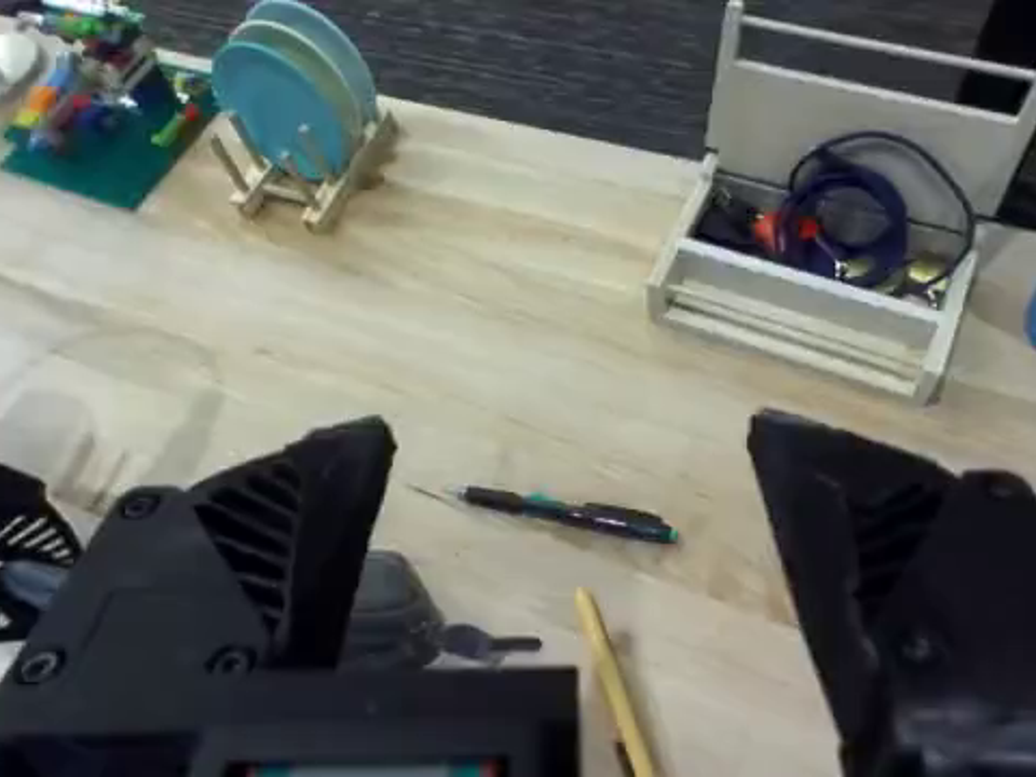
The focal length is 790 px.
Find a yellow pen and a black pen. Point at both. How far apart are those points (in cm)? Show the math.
Yellow pen: at (609, 680), depth ≈ 42.4 cm
Black pen: at (568, 514), depth ≈ 47.1 cm
Difference across the image ≈ 8.4 cm
Depth difference = 47.1 - 42.4 = 4.7 cm
Total distance = √(difference across the image² + depth difference²) = √(8.4² + 4.7²) = 9.6 cm
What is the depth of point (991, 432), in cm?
47.3
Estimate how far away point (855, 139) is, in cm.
47.8
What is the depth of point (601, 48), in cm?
200.8
